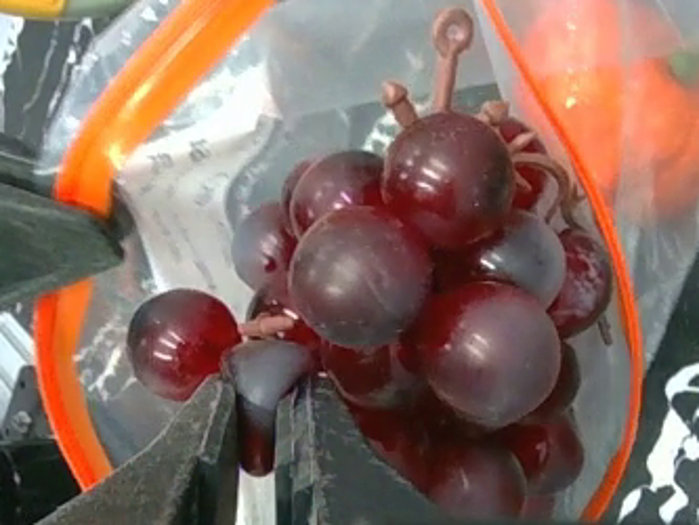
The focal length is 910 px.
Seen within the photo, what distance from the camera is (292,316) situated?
15.6cm

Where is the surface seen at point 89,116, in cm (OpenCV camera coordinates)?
(-4.8, -2.7, 16.6)

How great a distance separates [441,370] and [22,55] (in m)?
0.618

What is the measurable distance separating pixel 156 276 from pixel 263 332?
0.125 feet

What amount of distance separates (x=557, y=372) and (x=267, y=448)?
2.16 inches

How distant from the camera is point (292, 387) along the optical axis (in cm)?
13.4

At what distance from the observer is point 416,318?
15.5 centimetres

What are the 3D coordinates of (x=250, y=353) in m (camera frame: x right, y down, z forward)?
(-0.016, 0.014, 0.141)

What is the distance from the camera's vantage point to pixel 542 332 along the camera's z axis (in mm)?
154

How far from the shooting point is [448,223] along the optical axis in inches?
6.09

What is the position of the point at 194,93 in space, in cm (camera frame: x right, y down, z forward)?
(-3.0, -3.2, 17.3)

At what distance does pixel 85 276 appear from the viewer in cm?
17.5

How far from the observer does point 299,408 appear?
12.3 cm

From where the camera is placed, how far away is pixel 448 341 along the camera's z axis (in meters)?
0.152

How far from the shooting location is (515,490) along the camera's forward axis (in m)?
0.159
